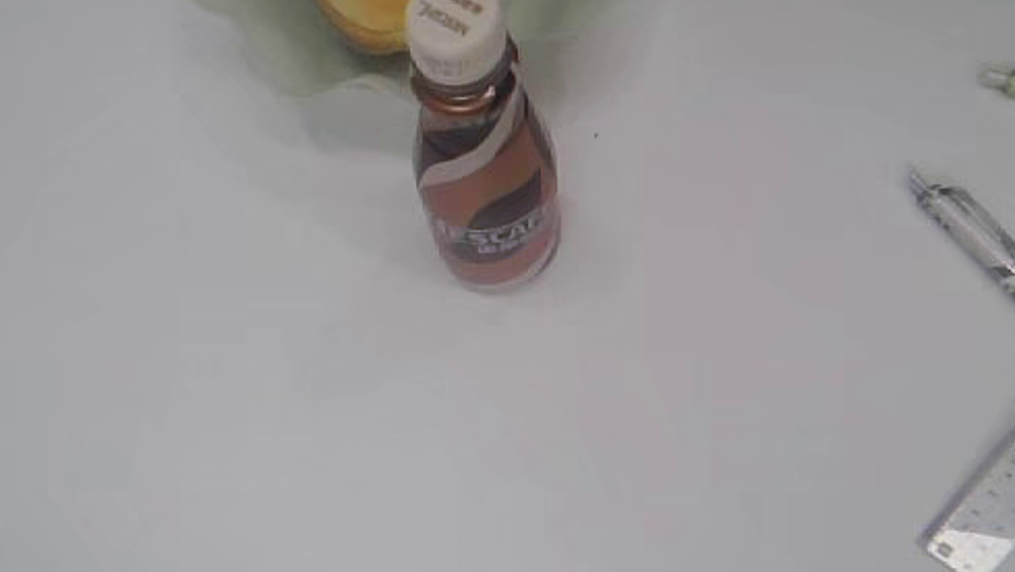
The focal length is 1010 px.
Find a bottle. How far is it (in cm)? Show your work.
Pixel: (483, 162)
Edges: (417, 141), (537, 117)
Span in the image = sqrt((537 - 417)**2 + (141 - 117)**2) = 122 px
True span ~ 4.5 cm
Depth = focal length * true span / span in the image = 1010 * 4.5 / 122 = 37.3 cm
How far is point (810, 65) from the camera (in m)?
0.479
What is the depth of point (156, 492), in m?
0.473
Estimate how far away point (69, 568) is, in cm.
47.0
